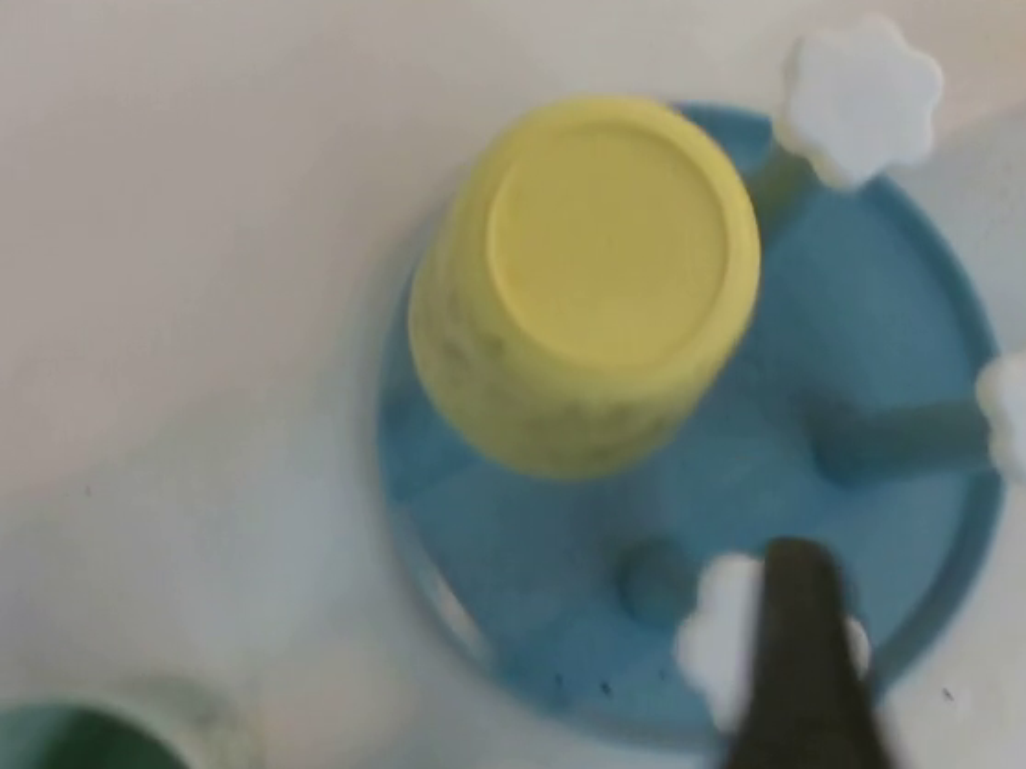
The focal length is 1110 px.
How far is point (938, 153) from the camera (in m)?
0.376
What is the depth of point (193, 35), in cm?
37.3
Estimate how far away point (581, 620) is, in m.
0.339
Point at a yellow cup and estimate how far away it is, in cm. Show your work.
Location: (581, 298)
Edges: (453, 207), (720, 367)
Span in pixels = sqrt((720 - 453)**2 + (367 - 207)**2) = 311 px
Real span ~ 5.9 cm
Depth = focal length * real span / span in pixels = 1110 * 5.9 / 311 = 21.1 cm
